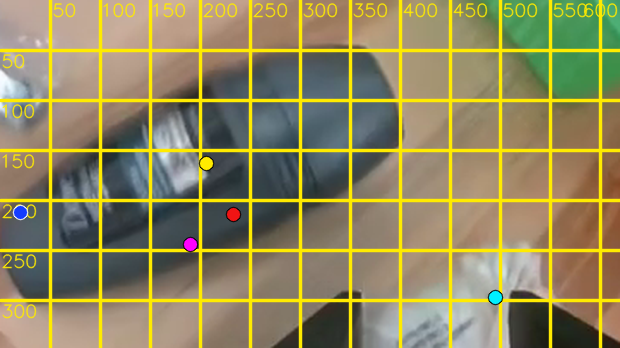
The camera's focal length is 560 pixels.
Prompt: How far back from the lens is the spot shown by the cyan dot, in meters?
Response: It's 0.17 m away.

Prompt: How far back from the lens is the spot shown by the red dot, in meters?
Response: The camera is 0.15 m from the spot shown by the red dot.

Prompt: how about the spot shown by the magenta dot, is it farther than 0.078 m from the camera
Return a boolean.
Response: true

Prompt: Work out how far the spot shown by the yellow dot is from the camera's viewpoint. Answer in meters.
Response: Close to 0.14 m.

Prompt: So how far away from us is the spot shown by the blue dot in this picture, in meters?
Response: 0.16 m from the camera.

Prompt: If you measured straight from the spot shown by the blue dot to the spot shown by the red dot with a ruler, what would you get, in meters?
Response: Around 0.06 m.

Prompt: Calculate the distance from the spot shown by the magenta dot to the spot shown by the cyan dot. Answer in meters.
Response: 0.10 m or so.

